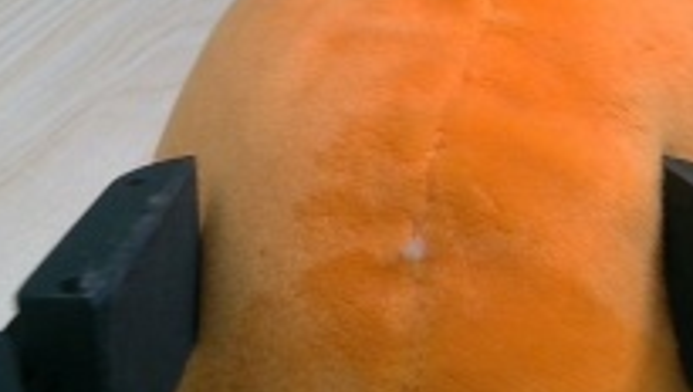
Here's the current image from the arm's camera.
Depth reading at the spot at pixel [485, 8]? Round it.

About 9 centimeters.

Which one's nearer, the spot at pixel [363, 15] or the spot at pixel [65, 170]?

The spot at pixel [363, 15].

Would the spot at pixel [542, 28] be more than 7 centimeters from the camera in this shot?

Yes.

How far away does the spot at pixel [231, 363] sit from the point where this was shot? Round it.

About 9 centimeters.

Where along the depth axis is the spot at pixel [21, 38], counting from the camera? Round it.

About 24 centimeters.

